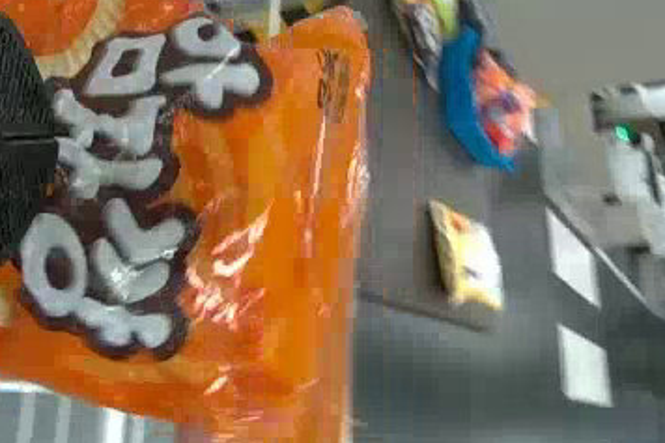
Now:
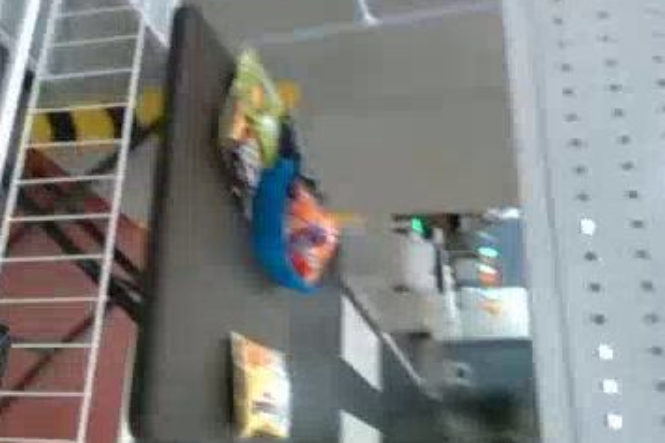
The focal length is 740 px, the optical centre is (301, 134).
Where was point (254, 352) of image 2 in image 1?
[457, 221]
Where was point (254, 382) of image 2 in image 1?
[461, 249]
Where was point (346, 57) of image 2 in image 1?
out of view
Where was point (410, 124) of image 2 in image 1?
out of view
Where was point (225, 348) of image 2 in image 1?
[425, 216]
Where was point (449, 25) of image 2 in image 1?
out of view
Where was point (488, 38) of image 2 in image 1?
out of view
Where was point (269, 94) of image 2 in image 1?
out of view
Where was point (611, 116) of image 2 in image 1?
out of view
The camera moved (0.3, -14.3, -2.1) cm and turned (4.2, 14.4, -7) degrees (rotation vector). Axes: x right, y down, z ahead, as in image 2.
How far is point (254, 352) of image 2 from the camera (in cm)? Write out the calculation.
In image 1: (457, 221)
Lens distortion: small
Corrected for the turn = (457, 221) rotated by (-4.2, -14.4, 7) degrees = (255, 282)
Disparity in y = 282 - 352 = -70 px
Pixels from centre = 282 - 134 = 148 px
Depth = (focal length · move down - pixels from centre · move ahead) / disparity = (740 · (-14.3) - 148 · (-2.1)) / (-70) = (-10582 - (-310.8)) / (-70) = -10271.2 / (-70) = 146.7 cm
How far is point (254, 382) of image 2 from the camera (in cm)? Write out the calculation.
In image 1: (461, 249)
Lens distortion: small
Corrected for the turn = (461, 249) rotated by (-4.2, -14.4, 7) degrees = (256, 310)
Disparity in y = 310 - 382 = -72 px
Pixels from centre = 310 - 134 = 176 px
Depth = (focal length · move down - pixels from centre · move ahead) / disparity = (740 · (-14.3) - 176 · (-2.1)) / (-72) = (-10582 - (-369.6)) / (-72) = -10212.4 / (-72) = 141.8 cm
